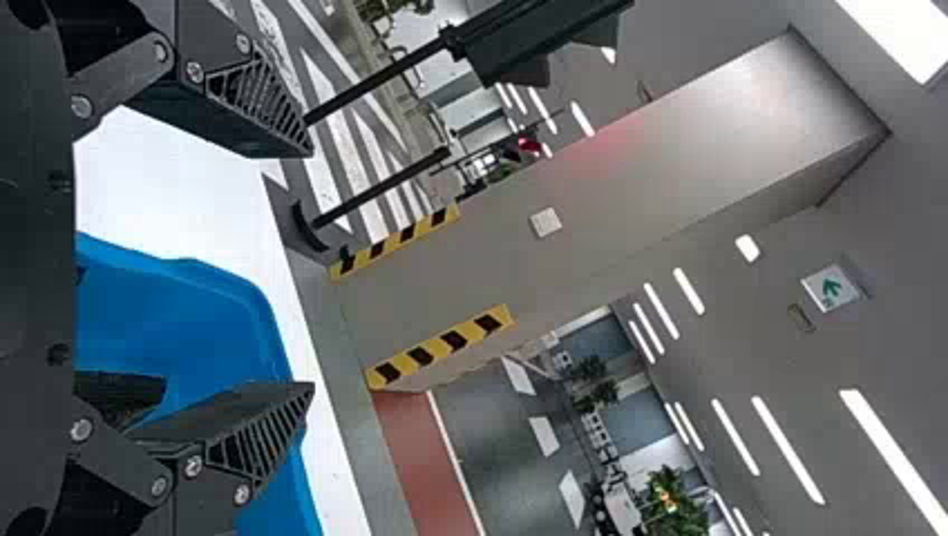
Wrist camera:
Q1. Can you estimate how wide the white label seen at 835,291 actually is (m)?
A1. 0.24

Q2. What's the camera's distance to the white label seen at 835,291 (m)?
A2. 2.86

